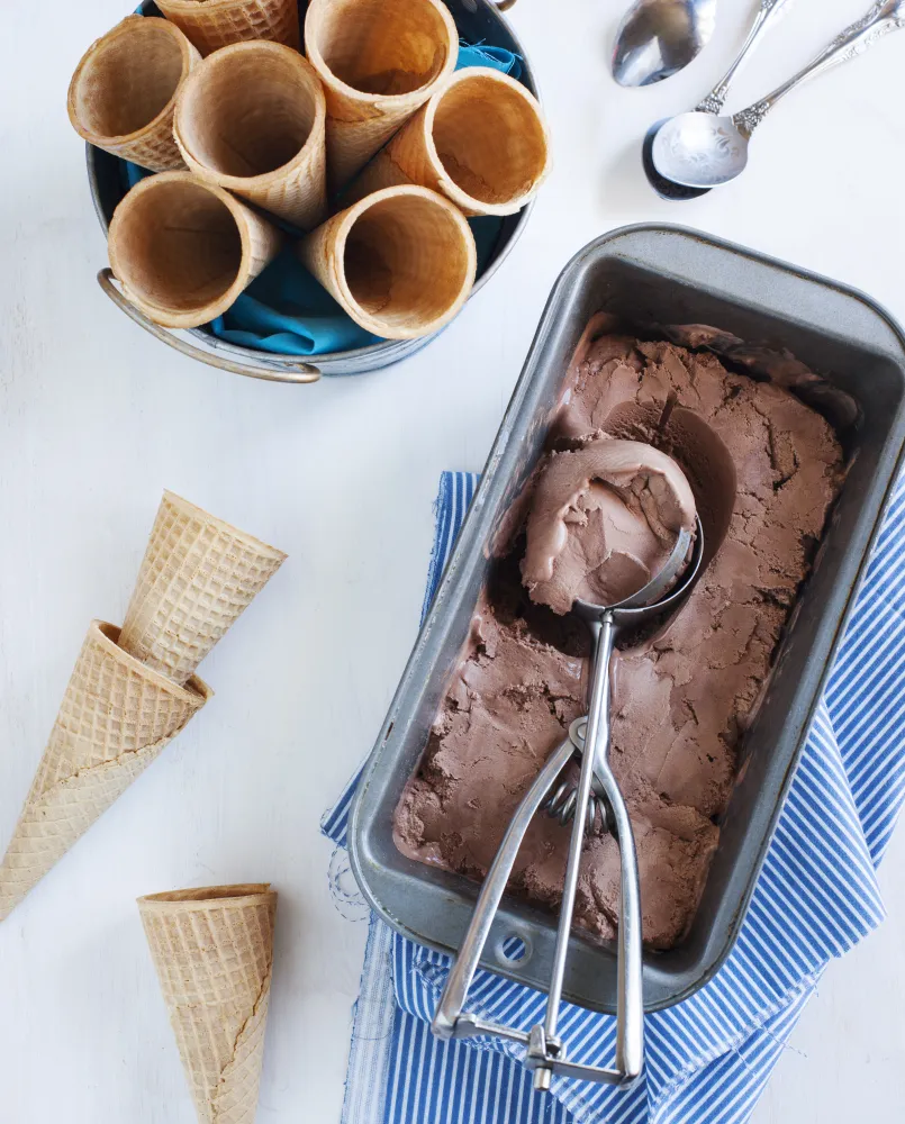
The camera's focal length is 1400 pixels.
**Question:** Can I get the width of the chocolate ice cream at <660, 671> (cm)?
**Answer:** approximately 9.5 cm

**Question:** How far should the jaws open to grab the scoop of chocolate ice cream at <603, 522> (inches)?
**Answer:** approximately 2.5 in

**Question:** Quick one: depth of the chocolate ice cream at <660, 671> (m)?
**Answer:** approximately 0.458 m

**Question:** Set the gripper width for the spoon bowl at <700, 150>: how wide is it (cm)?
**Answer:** approximately 3.6 cm

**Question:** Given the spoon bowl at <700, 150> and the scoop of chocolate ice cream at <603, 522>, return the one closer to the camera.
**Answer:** the scoop of chocolate ice cream

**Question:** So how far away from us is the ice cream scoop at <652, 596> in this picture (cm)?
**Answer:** approximately 45.5 cm

